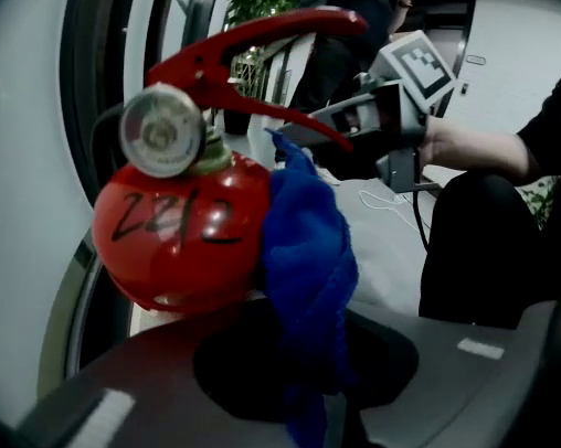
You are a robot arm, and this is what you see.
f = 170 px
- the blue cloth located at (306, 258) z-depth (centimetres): 8.3
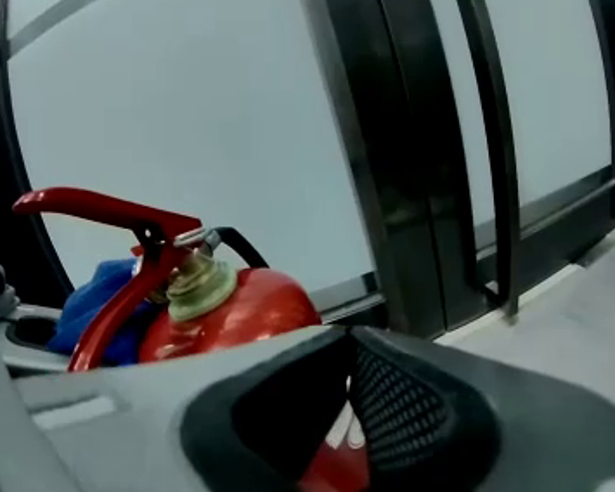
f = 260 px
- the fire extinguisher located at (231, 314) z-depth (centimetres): 15.7
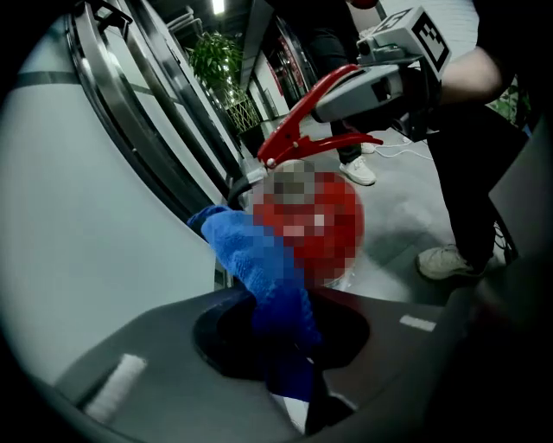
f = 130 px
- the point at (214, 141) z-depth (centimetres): 91.7
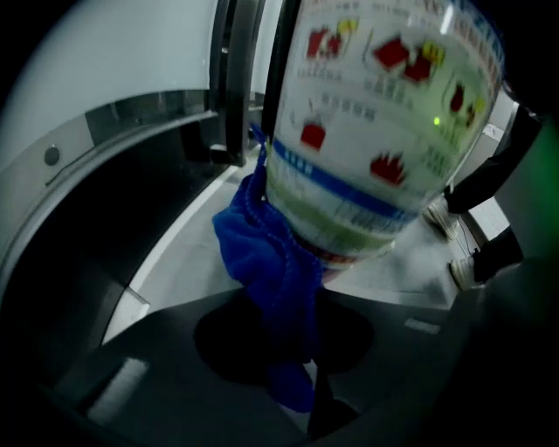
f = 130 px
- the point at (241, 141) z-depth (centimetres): 25.7
